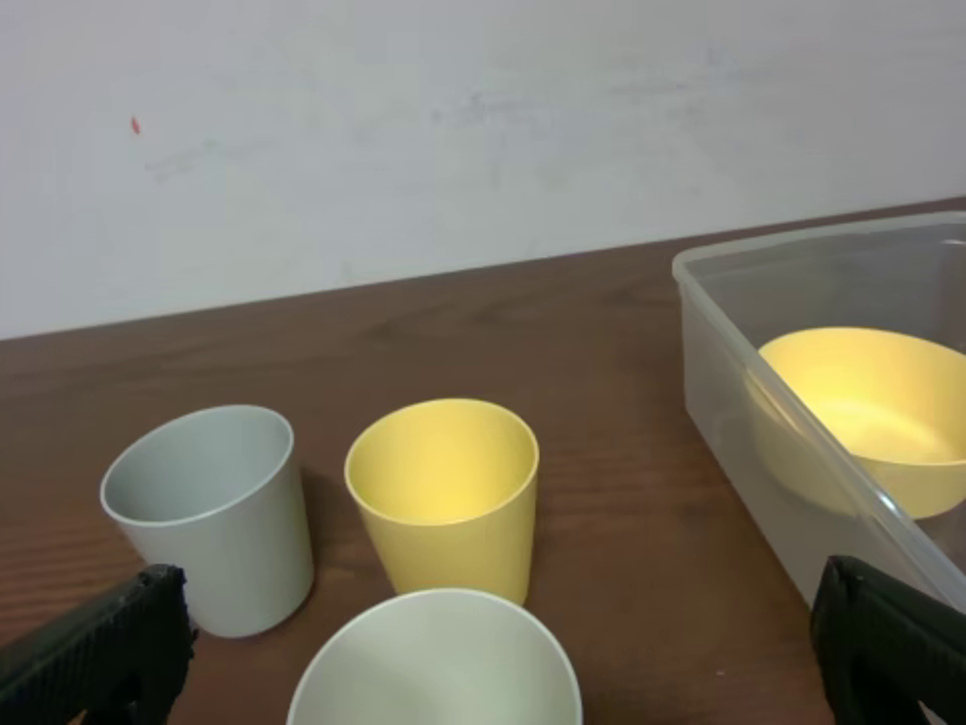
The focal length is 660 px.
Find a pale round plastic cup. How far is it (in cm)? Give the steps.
Pixel: (198, 494)
Edges: (163, 425), (303, 599)
Size in pixels = sqrt((303 - 163)**2 + (599 - 425)**2) = 223 px
True size ~ 10.1 cm
Distance = focal length * true size / size in pixels = 660 * 10.1 / 223 = 29.9 cm
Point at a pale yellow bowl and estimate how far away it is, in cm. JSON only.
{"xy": [922, 413], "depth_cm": 34.3}
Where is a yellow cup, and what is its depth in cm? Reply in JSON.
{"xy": [439, 466], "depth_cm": 30.0}
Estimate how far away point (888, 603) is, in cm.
7.1
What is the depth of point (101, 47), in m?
0.472
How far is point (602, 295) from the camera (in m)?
0.539
